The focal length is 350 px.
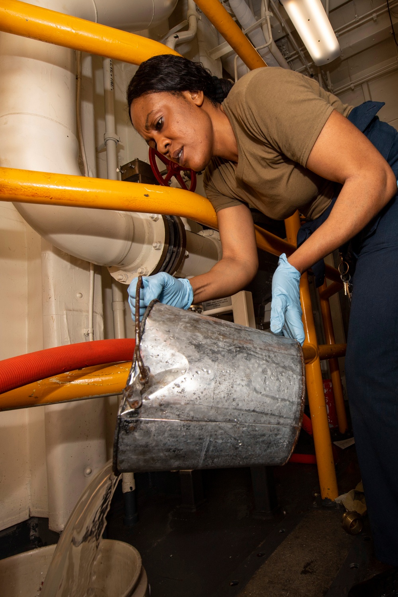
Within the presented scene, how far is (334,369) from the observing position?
2518 mm

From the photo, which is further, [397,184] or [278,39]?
[278,39]

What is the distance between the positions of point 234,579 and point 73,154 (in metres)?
1.63

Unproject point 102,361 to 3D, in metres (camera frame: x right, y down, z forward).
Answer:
(-0.21, 0.14, 0.75)

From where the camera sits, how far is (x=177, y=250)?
1.59m

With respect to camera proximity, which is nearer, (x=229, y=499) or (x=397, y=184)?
(x=397, y=184)

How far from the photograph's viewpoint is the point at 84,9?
4.79 feet

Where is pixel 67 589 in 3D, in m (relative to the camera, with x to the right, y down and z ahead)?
(-0.32, 0.72, 0.86)

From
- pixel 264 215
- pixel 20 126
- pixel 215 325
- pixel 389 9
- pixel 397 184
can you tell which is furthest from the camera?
pixel 389 9

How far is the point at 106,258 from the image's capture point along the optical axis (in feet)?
4.72

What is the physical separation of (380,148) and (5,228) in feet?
5.08

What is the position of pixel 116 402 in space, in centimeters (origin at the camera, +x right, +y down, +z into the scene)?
(-43, 55, 184)

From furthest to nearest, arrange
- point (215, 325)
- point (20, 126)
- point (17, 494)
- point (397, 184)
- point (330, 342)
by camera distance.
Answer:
1. point (330, 342)
2. point (17, 494)
3. point (20, 126)
4. point (397, 184)
5. point (215, 325)

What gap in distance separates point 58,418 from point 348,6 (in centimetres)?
405

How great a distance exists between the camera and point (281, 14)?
119 inches

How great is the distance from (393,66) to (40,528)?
453 cm

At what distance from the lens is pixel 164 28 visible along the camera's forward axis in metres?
2.67

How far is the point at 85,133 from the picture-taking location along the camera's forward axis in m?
1.86

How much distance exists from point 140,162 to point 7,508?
1.69 m

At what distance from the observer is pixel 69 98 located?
141cm

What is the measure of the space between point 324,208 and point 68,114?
42.2 inches

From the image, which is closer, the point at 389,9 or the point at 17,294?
the point at 17,294

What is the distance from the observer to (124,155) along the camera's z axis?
2311 millimetres
